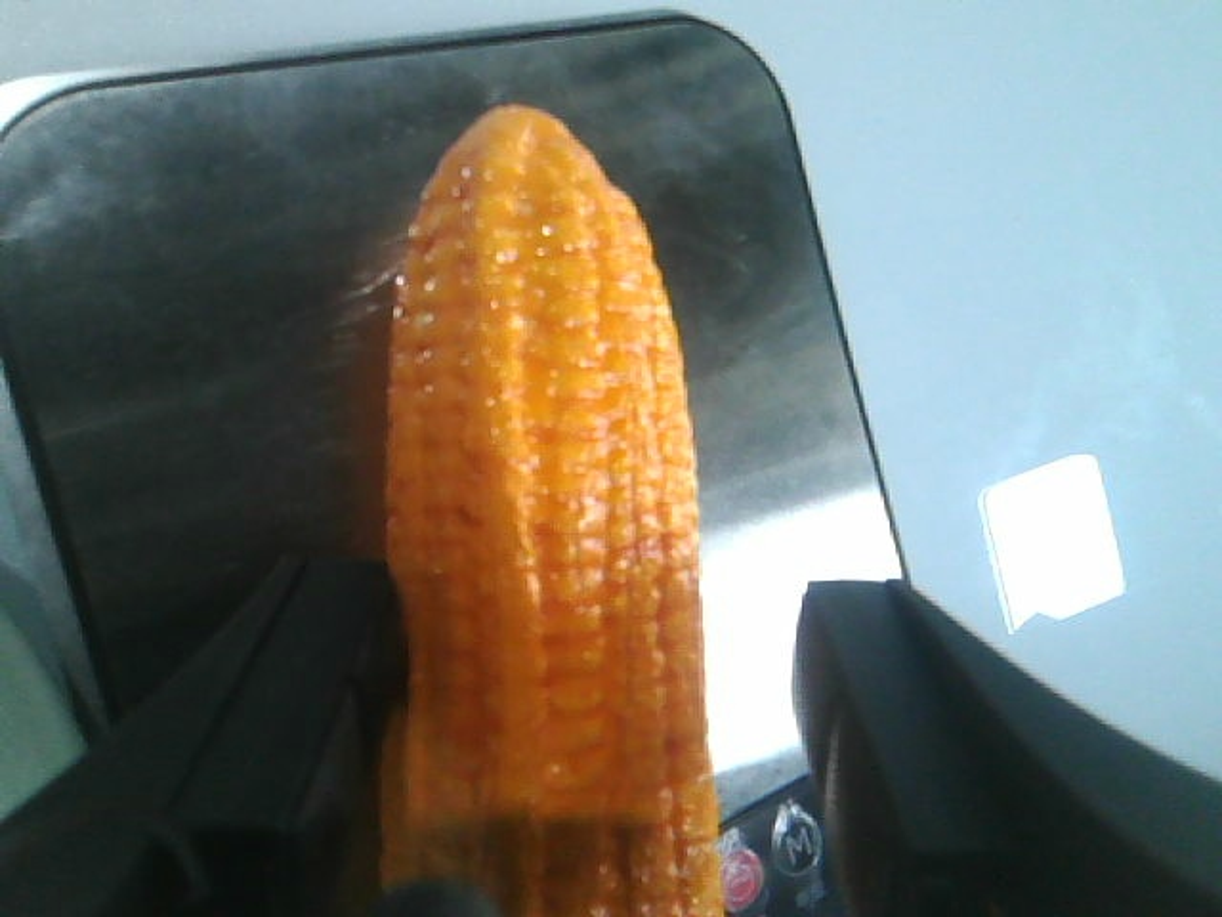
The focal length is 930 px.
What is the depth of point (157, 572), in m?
0.132
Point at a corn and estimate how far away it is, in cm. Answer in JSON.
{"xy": [548, 778], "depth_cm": 10.7}
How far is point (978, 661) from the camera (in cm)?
8.7
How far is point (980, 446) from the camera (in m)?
0.248
